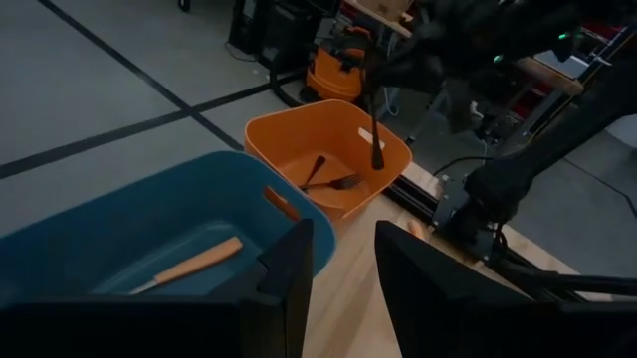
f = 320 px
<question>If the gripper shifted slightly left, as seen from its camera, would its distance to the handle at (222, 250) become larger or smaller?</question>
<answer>Smaller</answer>
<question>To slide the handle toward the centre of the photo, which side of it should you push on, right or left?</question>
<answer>Left</answer>
